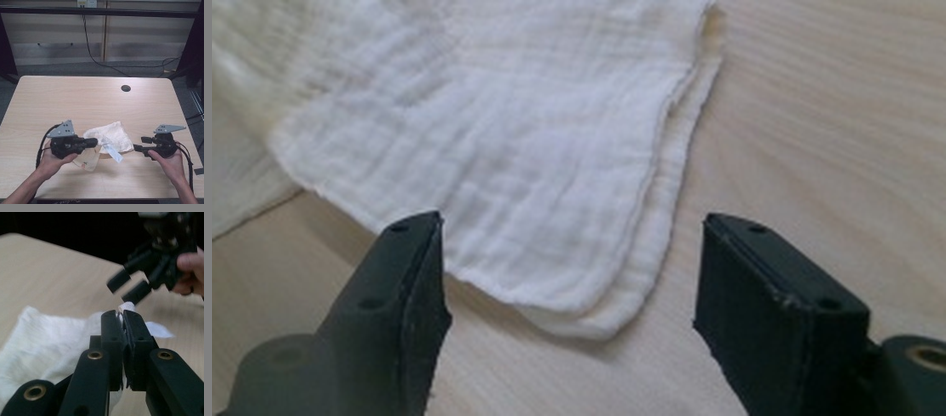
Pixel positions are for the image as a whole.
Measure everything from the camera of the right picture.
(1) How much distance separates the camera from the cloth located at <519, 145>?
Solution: 0.20 metres
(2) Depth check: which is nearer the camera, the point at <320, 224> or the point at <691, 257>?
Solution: the point at <691, 257>
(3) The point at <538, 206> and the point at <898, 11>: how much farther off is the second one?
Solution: 0.03 metres
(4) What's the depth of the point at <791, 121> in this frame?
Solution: 0.20 metres
